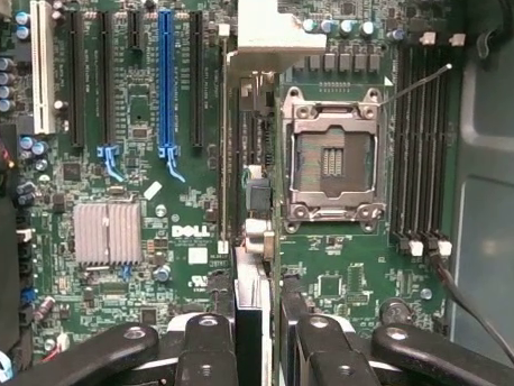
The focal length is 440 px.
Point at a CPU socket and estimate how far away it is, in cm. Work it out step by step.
Position in the image: (333, 138)
Edge pixels: (333, 101), (335, 221)
Span in pixels = √((335 - 333)² + (221 - 101)²) = 120 px
Physical span ≈ 8.5 cm
Depth = focal length · physical span / span in pixels = 440 · 8.5 / 120 = 31.2 cm
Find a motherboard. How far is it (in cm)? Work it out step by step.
Position in the image: (158, 154)
Edge pixels: (19, 151), (457, 120)
Span in pixels = √((457 - 19)² + (151 - 120)²) = 439 px
Physical span ≈ 30.8 cm
Depth = focal length · physical span / span in pixels = 440 · 30.8 / 439 = 30.9 cm
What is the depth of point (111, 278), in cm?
31.5
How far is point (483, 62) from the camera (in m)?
0.295
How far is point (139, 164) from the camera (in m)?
0.308
